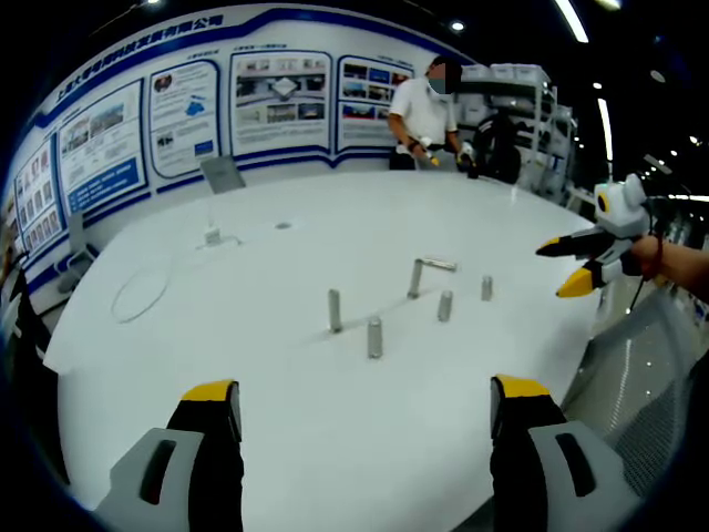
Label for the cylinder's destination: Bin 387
(1) Which is closer to the camera if you compare point 194,207 and point 295,77?
Solution: point 194,207
(2) Based on this photo, what's the distance between the person at 427,111 and point 295,77 (millimeters)? Just the number.
Solution: 1276
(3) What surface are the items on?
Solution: A large white table
(4) How far from the camera would you say the person at 427,111 is (millimeters)? Just the number.
Solution: 1300
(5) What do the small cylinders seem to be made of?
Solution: Silvery metal
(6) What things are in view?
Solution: Several small silvery cylinders, a thin cable, grippers with yellow tips, wall posters, shelves, a person in a white shirt and another person's arm.
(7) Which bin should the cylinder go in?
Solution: The cylinder should go in bin 387.
(8) Report the depth value at point 440,324. In millimeters, please. Just the number.
Solution: 286
